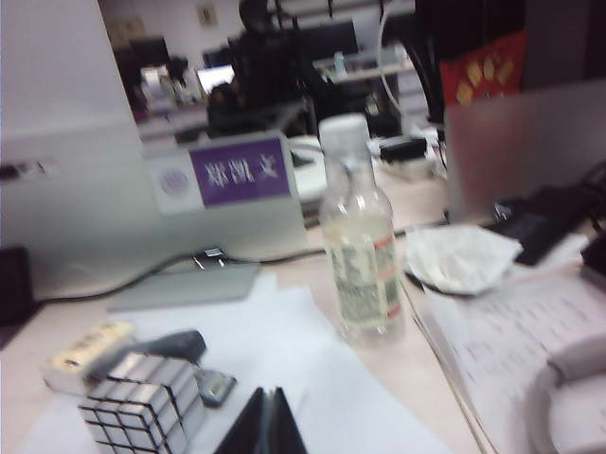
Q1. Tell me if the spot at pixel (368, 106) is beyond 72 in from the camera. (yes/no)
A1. yes

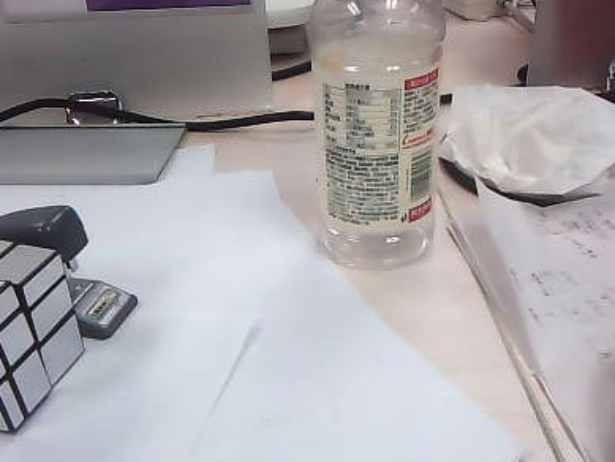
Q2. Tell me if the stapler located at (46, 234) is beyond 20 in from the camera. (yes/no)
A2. no

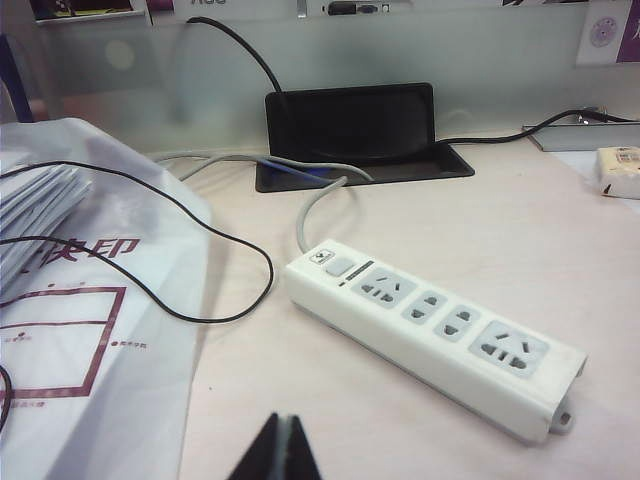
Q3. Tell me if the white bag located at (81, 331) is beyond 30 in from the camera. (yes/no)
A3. no

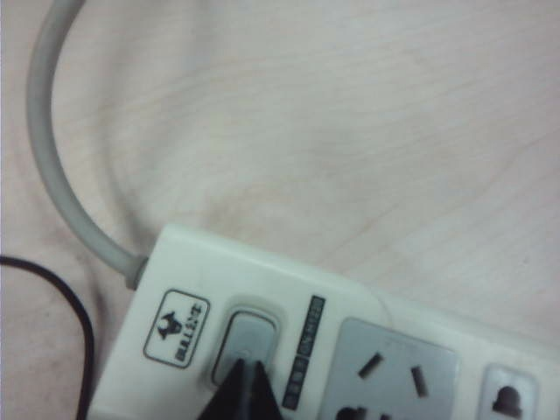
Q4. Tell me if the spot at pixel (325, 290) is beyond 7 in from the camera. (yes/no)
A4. no

